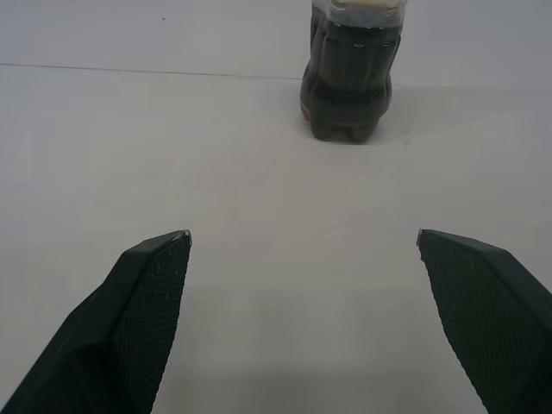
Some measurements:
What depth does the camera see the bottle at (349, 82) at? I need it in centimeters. Approximately 19.0 centimeters.
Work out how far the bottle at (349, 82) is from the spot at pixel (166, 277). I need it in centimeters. Estimated: 15.5 centimeters.
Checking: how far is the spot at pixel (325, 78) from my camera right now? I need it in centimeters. The spot at pixel (325, 78) sits about 19.5 centimeters away.
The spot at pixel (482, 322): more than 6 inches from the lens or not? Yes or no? no
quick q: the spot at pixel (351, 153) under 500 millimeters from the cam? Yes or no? yes
